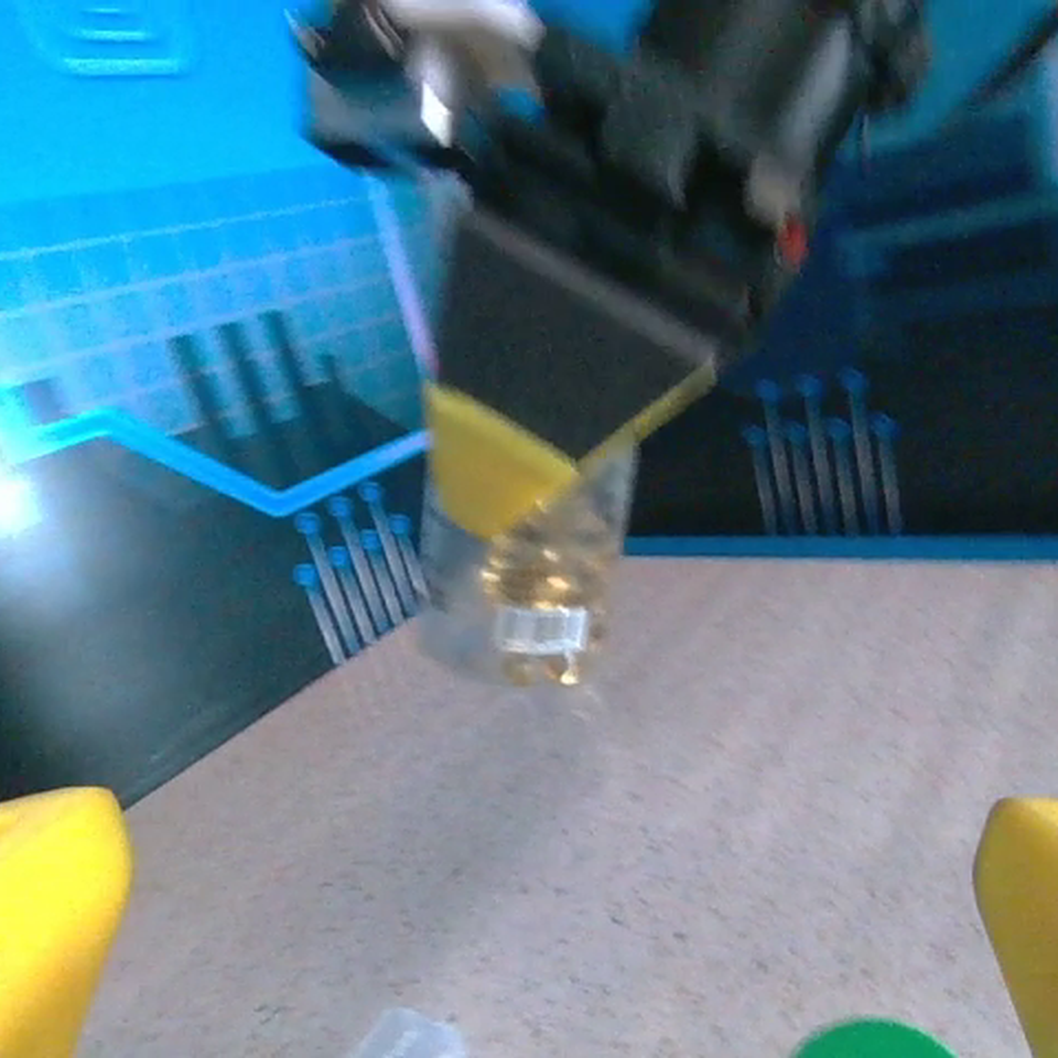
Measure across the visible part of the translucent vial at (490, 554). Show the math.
Physical span ≈ 4.6 cm
Endpoints: (422, 544), (612, 573)
Span in the image = √((612 − 422)² + (573 − 544)²) = 192 px
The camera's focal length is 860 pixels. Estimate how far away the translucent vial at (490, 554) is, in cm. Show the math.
Distance = focal length × physical span / span in the image = 860 × 4.6 / 192 = 20.6 cm
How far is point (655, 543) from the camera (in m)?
0.848
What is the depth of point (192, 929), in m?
0.450
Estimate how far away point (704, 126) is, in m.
0.152
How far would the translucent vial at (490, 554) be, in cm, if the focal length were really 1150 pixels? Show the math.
Distance = focal length × physical span / span in the image = 1150 × 4.6 / 192 = 27.6 cm
